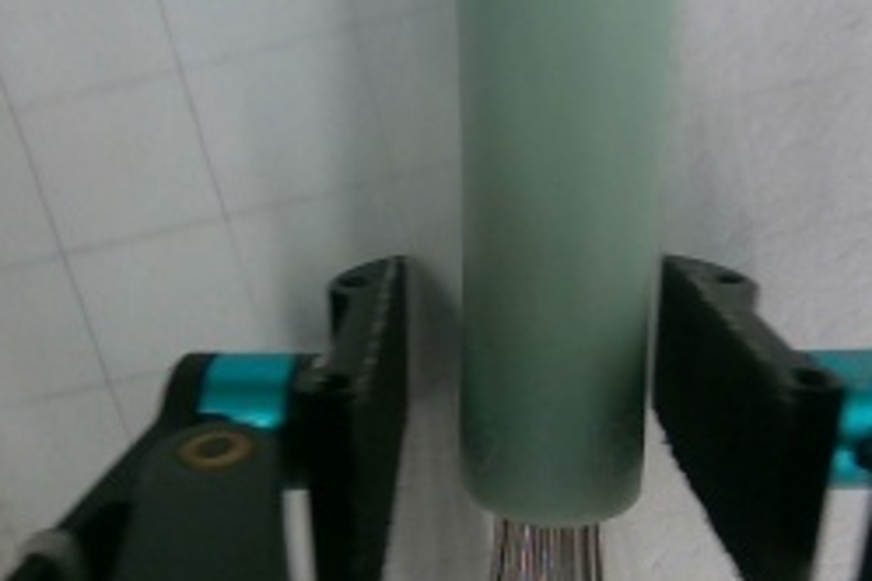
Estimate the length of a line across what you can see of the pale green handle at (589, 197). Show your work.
Physical span ≈ 1.9 cm
Opposite edges: (467, 197), (656, 197)
Span in pixels = 656 - 467 = 189 px
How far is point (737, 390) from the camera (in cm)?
7.1
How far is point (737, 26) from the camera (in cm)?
9.5
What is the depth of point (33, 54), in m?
0.096
